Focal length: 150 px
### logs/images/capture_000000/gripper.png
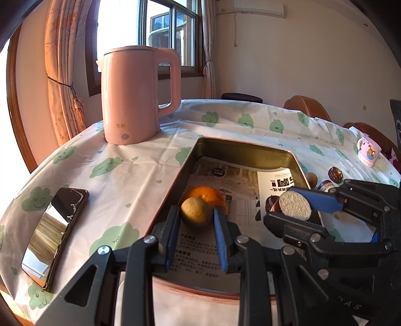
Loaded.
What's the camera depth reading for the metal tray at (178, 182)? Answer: Depth: 15.6 cm.
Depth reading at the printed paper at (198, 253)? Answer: Looks like 12.9 cm.
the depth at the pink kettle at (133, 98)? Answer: Depth: 26.5 cm.
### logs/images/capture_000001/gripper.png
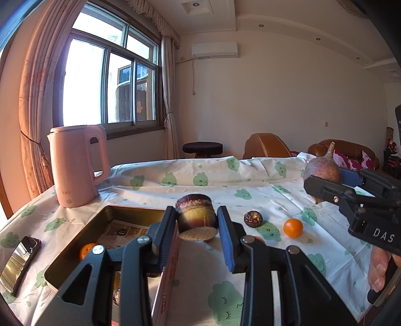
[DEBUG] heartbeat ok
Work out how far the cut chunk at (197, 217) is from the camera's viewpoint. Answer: Somewhere near 10.9 cm.
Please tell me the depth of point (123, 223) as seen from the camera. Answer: It's 26.5 cm away.
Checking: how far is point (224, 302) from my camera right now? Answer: 12.7 cm from the camera.
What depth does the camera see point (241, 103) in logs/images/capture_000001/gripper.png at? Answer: It's 227.9 cm away.
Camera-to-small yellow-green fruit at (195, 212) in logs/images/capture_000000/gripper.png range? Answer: About 10.8 cm.
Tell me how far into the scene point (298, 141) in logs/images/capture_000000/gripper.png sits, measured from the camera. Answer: Around 34.4 cm.
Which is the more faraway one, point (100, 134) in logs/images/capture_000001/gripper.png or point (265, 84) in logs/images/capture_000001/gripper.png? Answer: That would be point (265, 84) in logs/images/capture_000001/gripper.png.
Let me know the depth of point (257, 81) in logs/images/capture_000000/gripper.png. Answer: I'd estimate 199.9 cm.
